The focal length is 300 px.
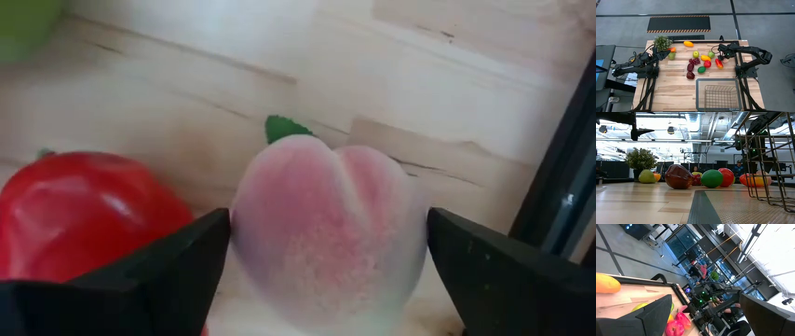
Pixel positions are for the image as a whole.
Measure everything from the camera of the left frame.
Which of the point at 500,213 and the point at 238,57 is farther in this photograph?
the point at 500,213

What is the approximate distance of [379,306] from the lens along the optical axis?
0.332ft

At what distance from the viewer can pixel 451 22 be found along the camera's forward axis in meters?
0.134

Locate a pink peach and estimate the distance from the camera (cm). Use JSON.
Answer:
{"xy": [325, 224], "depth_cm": 10.1}

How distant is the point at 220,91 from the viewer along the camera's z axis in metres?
0.131

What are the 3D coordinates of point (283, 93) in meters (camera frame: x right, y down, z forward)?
(-0.007, -0.034, 0.134)

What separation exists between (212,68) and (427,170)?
0.113 meters

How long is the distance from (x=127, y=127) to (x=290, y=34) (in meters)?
0.081

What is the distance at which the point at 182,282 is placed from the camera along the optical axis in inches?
2.83

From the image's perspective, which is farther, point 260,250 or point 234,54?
point 234,54

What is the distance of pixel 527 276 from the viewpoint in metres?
0.064

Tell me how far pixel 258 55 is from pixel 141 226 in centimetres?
8.1

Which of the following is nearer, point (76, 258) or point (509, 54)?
point (76, 258)

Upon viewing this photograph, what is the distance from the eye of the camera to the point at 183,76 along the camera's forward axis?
0.127 meters

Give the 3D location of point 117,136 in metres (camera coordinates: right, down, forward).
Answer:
(-0.079, -0.014, 0.131)

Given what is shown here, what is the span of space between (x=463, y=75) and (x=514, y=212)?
0.270 feet

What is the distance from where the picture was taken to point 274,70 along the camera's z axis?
5.15 inches

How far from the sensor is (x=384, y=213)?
0.103m
